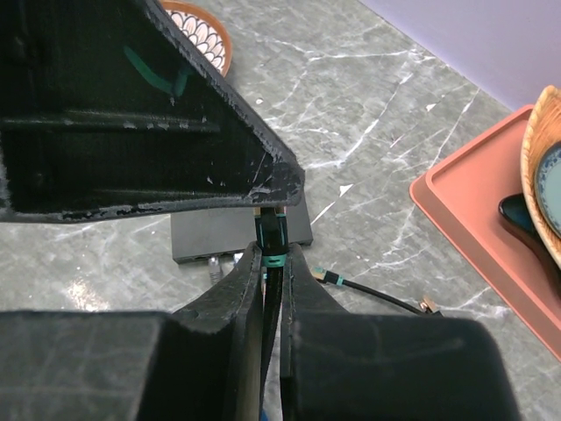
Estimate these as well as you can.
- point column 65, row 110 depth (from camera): 8.0 cm
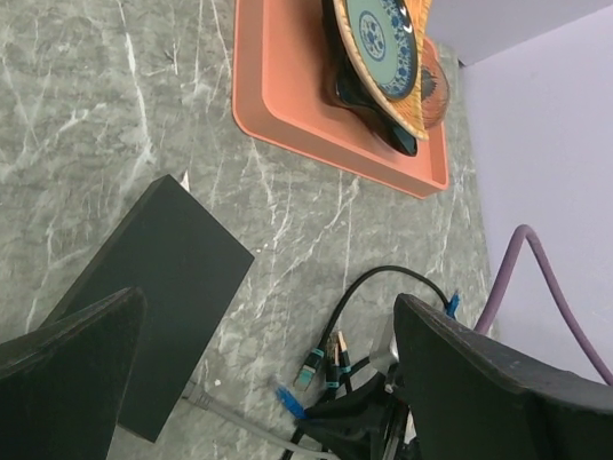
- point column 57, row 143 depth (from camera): 29.4 cm
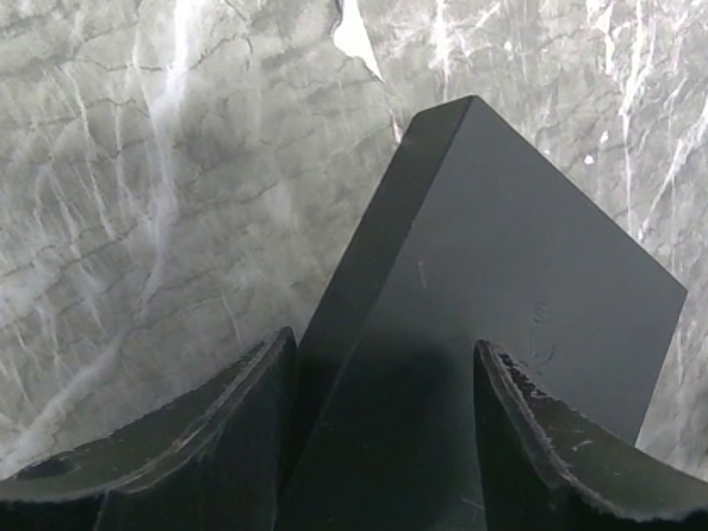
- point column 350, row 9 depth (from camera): 16.9 cm
